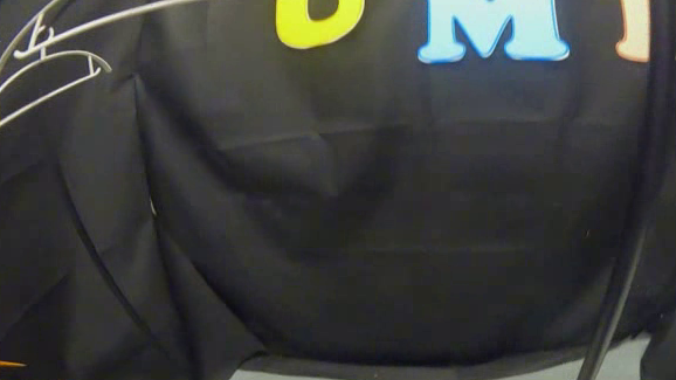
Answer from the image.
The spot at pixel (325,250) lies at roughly 108.1 centimeters from the camera.
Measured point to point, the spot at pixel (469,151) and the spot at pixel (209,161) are 74.4 centimeters apart.
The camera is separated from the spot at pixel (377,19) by 84.0 centimeters.
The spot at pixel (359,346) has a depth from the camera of 121.6 centimeters.
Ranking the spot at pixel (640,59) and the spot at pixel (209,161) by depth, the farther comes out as the spot at pixel (209,161).
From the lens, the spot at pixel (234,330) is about 134.5 centimeters away.
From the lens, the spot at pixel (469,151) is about 85.4 centimeters away.
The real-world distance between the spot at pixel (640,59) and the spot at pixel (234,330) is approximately 163.9 centimeters.
